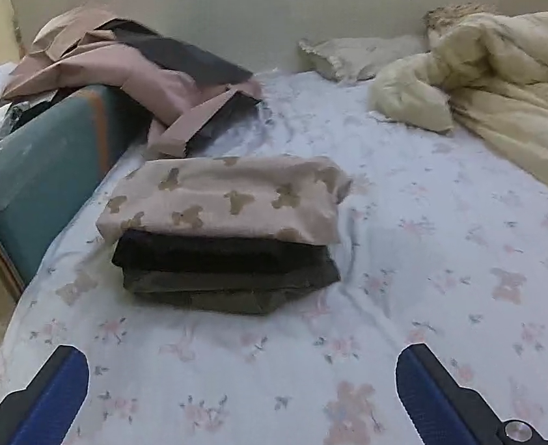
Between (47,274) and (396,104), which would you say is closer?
(47,274)

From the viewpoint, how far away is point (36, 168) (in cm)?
50.7

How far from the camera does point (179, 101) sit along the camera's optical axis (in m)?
0.879

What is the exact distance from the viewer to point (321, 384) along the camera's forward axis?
37.1 centimetres

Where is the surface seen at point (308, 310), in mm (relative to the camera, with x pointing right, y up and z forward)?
(42, -102, 462)

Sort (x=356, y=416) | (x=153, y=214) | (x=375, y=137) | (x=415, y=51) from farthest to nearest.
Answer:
(x=415, y=51), (x=375, y=137), (x=153, y=214), (x=356, y=416)

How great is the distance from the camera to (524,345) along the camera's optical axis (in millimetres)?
366

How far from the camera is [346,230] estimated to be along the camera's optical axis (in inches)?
23.05

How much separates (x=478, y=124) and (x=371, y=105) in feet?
1.015

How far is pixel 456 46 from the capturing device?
33.50 inches

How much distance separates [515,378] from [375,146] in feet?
1.926

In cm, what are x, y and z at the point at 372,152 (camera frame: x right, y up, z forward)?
(20.5, 14.5, 80.2)

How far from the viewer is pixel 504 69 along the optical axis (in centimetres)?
81.0

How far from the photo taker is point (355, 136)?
884mm

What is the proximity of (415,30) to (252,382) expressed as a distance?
156.0 centimetres

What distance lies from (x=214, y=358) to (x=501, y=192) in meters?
0.549

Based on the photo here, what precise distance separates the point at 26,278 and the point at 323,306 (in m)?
0.415

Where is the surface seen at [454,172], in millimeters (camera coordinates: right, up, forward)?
(342, 96, 698)

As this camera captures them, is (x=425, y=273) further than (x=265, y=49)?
No

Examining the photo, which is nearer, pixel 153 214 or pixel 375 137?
pixel 153 214

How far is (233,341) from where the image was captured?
43.0cm

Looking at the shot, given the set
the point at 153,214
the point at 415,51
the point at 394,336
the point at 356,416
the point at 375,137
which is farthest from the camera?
the point at 415,51

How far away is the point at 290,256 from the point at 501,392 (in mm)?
281
